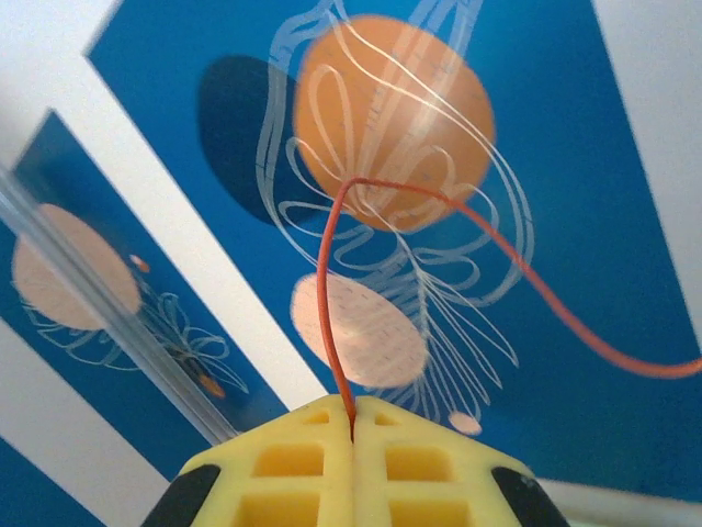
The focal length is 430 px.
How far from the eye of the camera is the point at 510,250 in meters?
0.323

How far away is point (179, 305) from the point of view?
2.174ft

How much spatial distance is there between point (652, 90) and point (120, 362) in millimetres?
848

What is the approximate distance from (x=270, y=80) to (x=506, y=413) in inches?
15.05

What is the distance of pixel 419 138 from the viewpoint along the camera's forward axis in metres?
0.308

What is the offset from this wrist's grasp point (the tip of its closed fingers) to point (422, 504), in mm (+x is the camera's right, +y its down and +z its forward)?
(9, 0, -34)

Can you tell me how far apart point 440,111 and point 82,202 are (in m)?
0.557

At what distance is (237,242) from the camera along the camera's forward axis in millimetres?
489

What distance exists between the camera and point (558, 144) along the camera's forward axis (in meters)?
0.263

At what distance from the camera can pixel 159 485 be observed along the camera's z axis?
0.792m

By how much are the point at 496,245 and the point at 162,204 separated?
393 millimetres

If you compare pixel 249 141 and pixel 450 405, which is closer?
pixel 249 141

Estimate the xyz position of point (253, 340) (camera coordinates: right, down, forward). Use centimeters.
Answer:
(-13.4, 10.9, 60.8)

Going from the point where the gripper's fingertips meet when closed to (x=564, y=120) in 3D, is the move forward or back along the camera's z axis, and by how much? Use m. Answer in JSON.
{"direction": "forward", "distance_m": 0.160}

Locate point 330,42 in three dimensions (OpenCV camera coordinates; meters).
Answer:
(-0.013, -0.155, 0.300)

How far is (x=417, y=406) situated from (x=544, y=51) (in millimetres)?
393

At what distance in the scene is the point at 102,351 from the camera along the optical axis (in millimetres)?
765

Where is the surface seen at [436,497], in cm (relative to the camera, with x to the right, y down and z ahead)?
(1.2, 3.3, 6.1)

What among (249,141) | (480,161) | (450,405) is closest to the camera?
(480,161)

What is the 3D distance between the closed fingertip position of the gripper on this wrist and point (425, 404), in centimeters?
43.2

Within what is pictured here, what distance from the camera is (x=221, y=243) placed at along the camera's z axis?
19.98 inches

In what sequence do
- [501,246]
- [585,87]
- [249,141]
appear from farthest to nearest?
1. [249,141]
2. [501,246]
3. [585,87]

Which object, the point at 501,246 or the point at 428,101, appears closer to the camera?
the point at 428,101

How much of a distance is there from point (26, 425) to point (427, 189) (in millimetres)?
731

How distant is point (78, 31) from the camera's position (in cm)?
42.2

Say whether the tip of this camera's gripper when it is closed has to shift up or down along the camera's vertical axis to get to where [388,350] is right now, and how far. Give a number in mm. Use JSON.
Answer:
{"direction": "down", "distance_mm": 61}

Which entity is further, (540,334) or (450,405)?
(450,405)
